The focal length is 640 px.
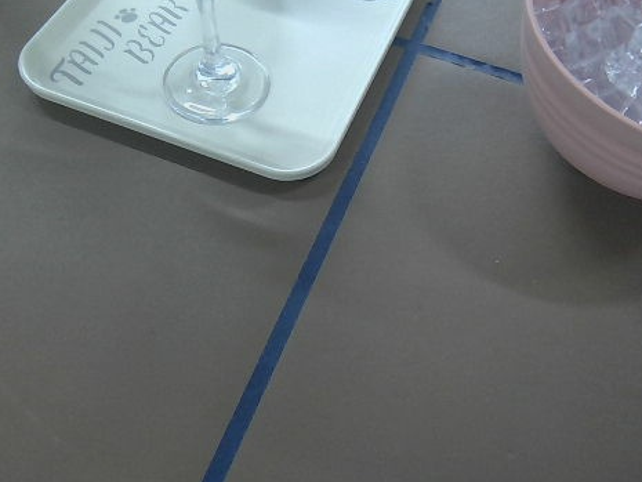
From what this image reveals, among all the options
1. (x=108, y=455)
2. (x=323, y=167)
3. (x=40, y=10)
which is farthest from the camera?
(x=40, y=10)

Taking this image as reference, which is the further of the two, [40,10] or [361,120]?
[40,10]

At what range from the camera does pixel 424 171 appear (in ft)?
1.347

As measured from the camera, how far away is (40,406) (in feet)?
1.076

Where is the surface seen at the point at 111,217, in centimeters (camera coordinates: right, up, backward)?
(-12.4, 1.4, -38.8)

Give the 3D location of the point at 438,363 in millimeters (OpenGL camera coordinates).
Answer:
(64, -67, -342)

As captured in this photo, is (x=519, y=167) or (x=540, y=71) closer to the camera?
(x=540, y=71)

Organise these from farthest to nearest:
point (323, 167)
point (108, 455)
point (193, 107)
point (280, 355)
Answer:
1. point (193, 107)
2. point (323, 167)
3. point (280, 355)
4. point (108, 455)

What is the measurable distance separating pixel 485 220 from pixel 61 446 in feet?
0.873

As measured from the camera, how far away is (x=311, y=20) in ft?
1.578

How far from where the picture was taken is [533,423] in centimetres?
32.5

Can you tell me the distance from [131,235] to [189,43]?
6.28 inches

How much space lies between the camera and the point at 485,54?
18.37 inches

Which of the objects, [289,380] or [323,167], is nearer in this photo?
[289,380]

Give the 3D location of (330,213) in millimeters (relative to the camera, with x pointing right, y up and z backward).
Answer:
(6, 17, -393)

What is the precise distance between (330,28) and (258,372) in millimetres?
266

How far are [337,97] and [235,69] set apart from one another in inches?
2.81

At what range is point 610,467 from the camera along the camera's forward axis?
314 millimetres

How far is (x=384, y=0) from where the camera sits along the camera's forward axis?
19.45 inches

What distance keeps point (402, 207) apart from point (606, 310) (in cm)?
13.4

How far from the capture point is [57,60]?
45.2cm

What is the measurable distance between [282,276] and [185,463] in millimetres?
114

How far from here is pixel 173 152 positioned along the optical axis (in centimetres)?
41.4
